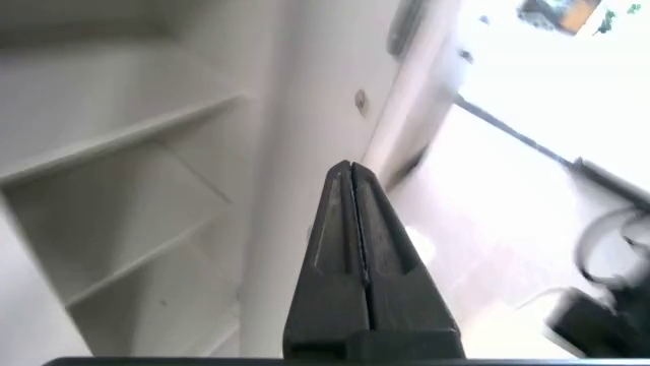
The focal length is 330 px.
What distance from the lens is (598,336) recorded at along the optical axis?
24.4 centimetres

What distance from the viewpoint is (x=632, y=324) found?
0.241 metres
